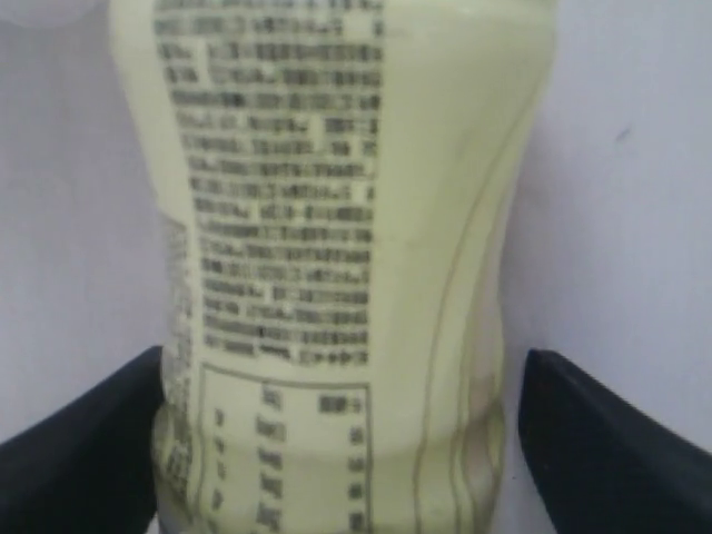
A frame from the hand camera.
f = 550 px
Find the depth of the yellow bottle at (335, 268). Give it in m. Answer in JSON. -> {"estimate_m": 0.06}
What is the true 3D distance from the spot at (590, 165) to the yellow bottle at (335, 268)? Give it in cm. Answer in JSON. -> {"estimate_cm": 8}
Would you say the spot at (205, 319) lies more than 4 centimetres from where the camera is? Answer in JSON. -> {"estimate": true}
